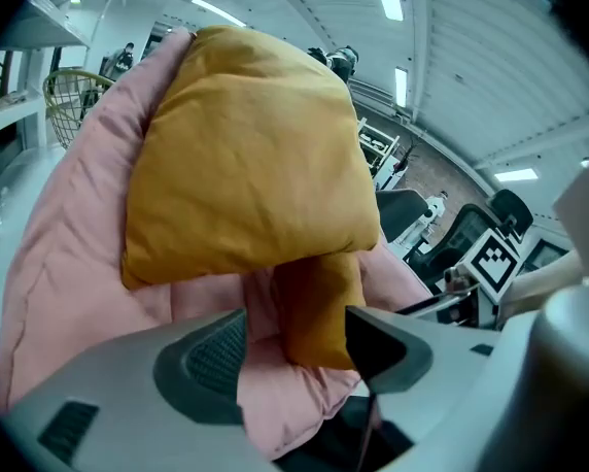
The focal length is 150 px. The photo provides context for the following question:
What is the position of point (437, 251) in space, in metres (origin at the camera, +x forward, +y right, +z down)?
(0.829, 0.959, 0.112)

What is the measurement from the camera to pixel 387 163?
3.164 m

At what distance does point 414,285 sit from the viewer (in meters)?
0.283

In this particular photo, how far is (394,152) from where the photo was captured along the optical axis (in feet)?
10.657

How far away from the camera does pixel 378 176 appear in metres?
3.311

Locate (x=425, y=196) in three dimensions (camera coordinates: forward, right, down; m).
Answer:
(3.261, 3.408, -1.016)

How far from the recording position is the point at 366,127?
3280mm

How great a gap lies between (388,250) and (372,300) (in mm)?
136

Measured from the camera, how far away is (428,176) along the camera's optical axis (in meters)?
3.116

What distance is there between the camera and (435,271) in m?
0.835

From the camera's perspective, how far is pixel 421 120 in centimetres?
264.9

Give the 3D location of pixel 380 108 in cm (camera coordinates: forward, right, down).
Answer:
(309.1, 227.9, -335.9)

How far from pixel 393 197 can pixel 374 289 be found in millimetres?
661

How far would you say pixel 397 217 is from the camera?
84.1cm
